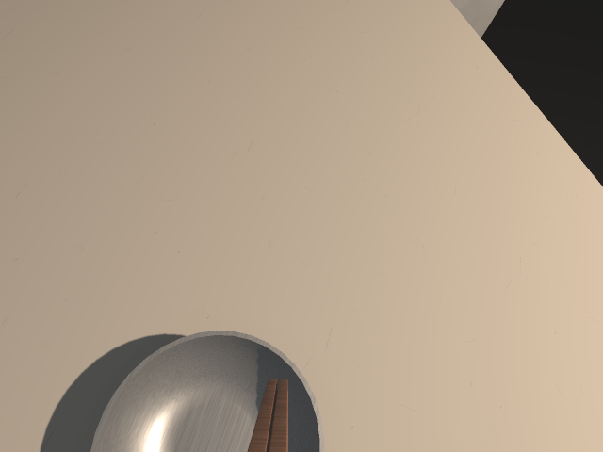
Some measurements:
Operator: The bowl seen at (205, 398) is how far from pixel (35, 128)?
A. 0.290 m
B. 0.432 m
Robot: A. 0.290 m
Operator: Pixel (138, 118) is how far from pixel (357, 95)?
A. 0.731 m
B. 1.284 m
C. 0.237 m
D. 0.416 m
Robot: C. 0.237 m
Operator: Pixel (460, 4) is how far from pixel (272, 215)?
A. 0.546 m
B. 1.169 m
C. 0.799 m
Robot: B. 1.169 m
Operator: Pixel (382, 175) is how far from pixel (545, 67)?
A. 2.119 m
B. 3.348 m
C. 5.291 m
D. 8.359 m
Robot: A. 2.119 m
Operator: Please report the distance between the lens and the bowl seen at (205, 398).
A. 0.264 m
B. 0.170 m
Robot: A. 0.264 m
